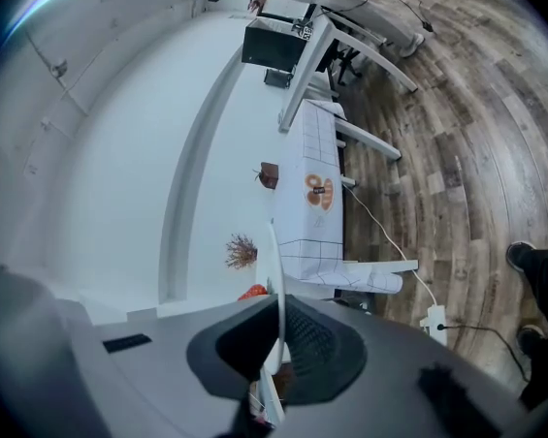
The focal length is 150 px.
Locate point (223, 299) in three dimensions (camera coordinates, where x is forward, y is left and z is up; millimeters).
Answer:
(970, 375, -591)

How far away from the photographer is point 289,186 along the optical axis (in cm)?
61.7

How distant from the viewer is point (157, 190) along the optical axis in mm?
849

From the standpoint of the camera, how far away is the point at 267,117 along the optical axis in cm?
128.3

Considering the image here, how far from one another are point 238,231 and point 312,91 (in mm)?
1962

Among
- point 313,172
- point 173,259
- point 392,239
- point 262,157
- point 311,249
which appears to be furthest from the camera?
point 262,157

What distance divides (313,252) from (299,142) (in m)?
0.43

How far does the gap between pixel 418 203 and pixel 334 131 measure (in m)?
0.63

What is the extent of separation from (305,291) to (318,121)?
115.3 cm

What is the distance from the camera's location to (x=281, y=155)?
890 millimetres

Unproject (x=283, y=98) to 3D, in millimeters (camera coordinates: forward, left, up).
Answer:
(1345, -89, 1331)

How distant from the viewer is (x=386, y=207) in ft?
2.76

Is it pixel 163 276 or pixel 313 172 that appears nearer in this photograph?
pixel 313 172

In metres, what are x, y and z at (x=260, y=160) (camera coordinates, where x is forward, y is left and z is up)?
(1.194, 0.118, 0.497)

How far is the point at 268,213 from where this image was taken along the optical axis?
1.14 m

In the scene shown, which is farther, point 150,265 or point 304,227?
point 150,265

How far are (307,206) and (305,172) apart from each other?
4.88 inches

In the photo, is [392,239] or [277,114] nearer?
[392,239]

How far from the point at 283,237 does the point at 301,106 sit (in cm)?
62.4

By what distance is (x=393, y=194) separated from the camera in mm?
797

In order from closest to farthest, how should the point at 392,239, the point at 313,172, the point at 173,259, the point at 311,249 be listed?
the point at 311,249, the point at 313,172, the point at 392,239, the point at 173,259

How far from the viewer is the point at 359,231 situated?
3.522ft

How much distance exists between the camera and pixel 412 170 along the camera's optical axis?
65.4cm
